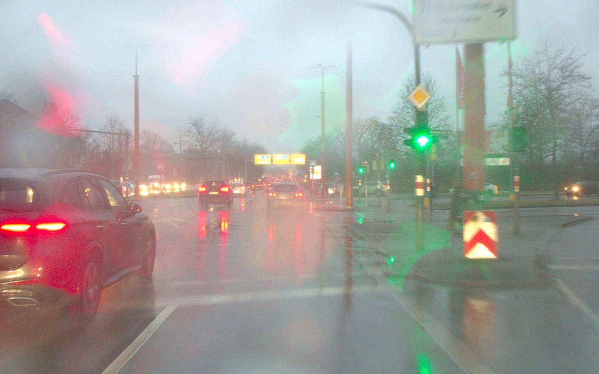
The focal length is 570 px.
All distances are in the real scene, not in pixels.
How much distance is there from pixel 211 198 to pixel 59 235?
1063 inches

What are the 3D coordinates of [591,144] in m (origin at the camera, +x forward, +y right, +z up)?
(8.99, 4.65, 0.64)

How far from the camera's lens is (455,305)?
9382 mm

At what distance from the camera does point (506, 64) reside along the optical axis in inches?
437

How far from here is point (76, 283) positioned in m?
5.18

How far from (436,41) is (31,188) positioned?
8412 mm

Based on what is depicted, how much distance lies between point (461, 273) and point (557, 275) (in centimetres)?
155

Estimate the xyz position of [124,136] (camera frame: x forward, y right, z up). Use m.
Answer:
(44.18, -13.70, 3.76)

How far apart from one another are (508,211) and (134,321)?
20.5 feet

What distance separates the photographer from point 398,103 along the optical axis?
13.1 m

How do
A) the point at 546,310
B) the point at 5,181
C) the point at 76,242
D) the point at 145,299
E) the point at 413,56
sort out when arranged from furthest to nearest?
the point at 413,56
the point at 546,310
the point at 145,299
the point at 76,242
the point at 5,181

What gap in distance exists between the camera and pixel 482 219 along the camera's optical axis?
9415 mm

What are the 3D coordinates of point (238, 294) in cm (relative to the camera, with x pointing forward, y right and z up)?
(786, -84, -142)

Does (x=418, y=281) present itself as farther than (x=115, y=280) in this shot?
Yes

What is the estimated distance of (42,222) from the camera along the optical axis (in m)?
4.93

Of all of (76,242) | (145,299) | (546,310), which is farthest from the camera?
(546,310)

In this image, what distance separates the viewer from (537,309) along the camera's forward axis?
29.7 feet

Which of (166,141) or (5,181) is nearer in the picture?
(5,181)

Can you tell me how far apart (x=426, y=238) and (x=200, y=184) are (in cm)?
2343

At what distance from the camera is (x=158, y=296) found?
7.47 metres

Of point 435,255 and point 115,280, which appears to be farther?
point 435,255

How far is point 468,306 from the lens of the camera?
9364 millimetres

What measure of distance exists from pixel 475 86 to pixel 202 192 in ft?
73.3
